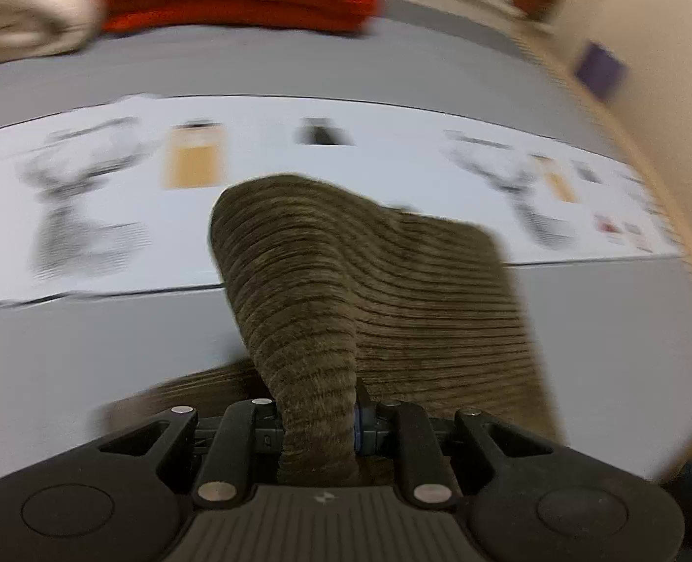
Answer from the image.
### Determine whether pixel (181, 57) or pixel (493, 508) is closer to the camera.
pixel (493, 508)

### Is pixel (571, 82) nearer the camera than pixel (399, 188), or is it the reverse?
pixel (399, 188)

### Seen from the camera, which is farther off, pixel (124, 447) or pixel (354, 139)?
pixel (354, 139)

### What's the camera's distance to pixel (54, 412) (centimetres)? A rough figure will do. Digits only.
22

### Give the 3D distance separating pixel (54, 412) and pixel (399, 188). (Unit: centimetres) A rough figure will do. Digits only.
44

